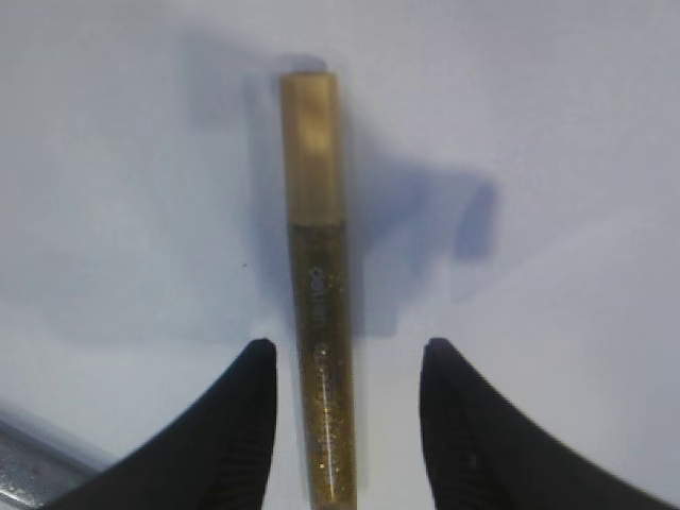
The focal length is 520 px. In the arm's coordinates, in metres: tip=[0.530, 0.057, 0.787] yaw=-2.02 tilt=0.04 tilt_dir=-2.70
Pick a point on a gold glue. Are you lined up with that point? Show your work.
Gold glue: at (319, 288)
Where the gripper would land: (348, 350)
Offset right in the picture ≈ -0.007 m
Offset up in the picture ≈ 0.018 m
Picture right, in the arm's axes = (cos(yaw), sin(yaw)) = (cos(-2.02), sin(-2.02)) = (-0.434, -0.901)
Picture up, in the arm's axes = (-sin(yaw), cos(yaw)) = (0.901, -0.434)
Move = offset right × picture right + offset up × picture up = -0.007 × (-0.434, -0.901) + 0.018 × (0.901, -0.434) = (0.019, -0.002) m
Target = tip + move = (0.530, 0.057) + (0.019, -0.002) = (0.549, 0.055) m
Length of the move = √(0.019² + (-0.002)²) = 0.019 m
Lined up (within 0.02 m)? 0.019 < 0.02, so yes
